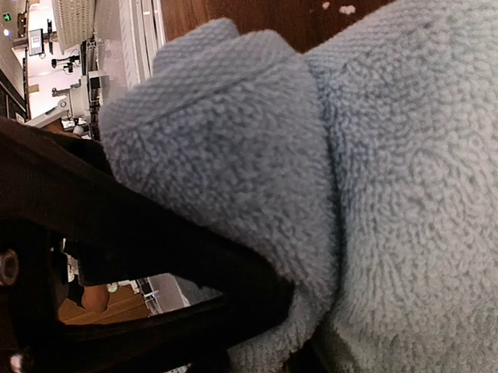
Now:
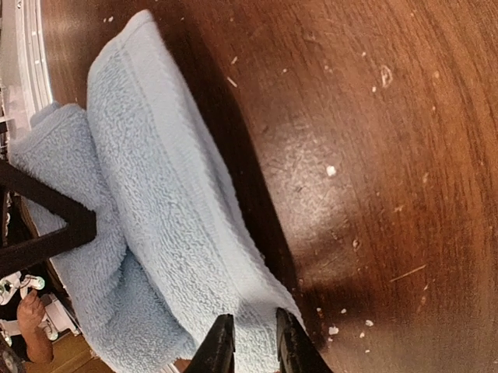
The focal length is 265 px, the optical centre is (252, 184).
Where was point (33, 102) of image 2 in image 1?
[138, 75]
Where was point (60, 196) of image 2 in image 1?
moved
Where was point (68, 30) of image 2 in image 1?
out of view
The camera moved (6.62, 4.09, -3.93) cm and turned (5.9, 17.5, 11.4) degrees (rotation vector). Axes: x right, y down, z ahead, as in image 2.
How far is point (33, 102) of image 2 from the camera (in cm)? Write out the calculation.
Match in image 1: (138, 75)
Lens distortion: too large to triangulate
Depth ≈ 21.2 cm
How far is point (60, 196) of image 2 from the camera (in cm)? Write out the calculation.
Match in image 1: it moved, so can't triangulate
Depth ≈ 9.3 cm
